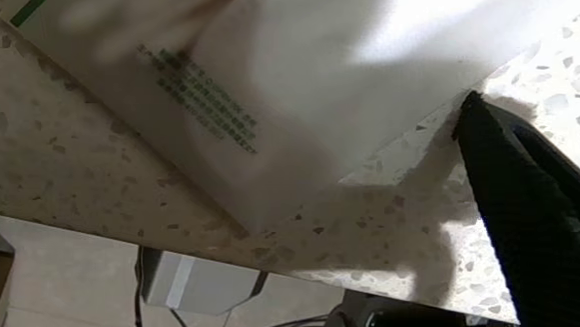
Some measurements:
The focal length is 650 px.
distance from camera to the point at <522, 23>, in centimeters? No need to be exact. 12cm
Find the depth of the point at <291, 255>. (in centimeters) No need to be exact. 15cm
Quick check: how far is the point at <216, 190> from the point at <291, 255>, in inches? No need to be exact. 1in
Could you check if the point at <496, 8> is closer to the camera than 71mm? no
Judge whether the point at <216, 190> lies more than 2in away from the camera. yes
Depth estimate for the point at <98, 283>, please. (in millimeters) 1360mm
